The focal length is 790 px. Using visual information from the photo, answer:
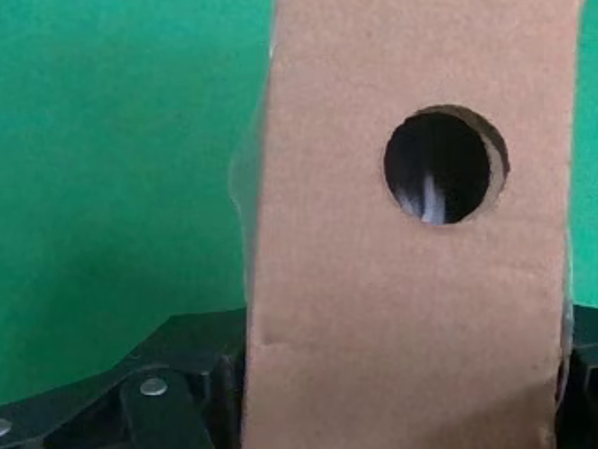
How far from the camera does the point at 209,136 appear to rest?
375 millimetres

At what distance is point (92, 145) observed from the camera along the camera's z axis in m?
0.38

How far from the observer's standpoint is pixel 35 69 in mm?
385

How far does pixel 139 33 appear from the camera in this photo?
1.252ft

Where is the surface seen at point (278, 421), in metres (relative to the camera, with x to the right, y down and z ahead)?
(-0.003, 0.032, 0.128)

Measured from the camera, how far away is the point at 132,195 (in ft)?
1.23

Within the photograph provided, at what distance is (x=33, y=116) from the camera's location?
0.38 metres

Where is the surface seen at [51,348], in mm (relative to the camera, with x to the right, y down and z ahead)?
(-114, 58, 373)

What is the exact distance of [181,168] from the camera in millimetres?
375

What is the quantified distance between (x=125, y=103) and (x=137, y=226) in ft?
0.19

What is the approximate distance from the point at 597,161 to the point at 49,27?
27.0 cm

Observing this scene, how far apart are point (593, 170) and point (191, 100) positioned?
19.6 cm

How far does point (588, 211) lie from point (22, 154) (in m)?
0.27

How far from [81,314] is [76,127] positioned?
0.09 metres

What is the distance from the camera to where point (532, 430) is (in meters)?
0.12

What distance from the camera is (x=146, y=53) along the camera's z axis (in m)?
0.38

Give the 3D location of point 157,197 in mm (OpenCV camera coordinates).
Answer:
(-65, -12, 375)
